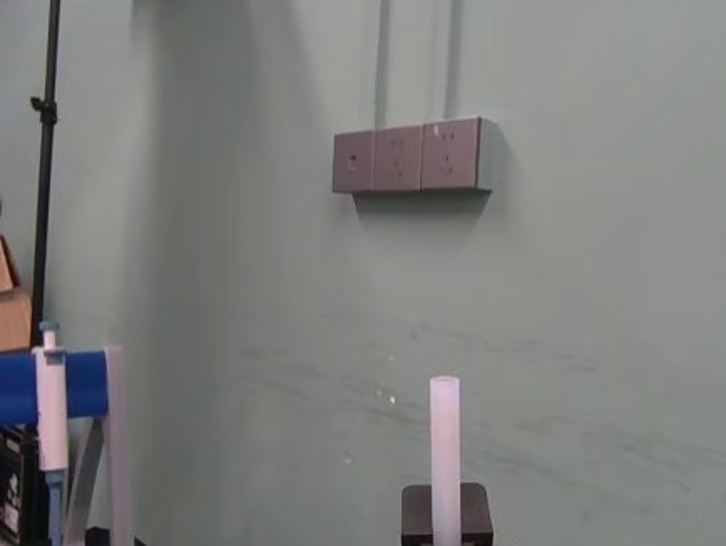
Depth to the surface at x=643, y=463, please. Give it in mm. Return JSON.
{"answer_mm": 665}
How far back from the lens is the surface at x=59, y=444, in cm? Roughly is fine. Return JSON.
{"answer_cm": 67}
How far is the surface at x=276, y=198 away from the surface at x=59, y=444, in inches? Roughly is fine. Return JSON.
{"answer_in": 23}
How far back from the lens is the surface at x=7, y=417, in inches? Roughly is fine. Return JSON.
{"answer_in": 26}
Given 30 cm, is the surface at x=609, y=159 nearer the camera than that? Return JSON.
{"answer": false}
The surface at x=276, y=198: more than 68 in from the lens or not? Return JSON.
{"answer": false}
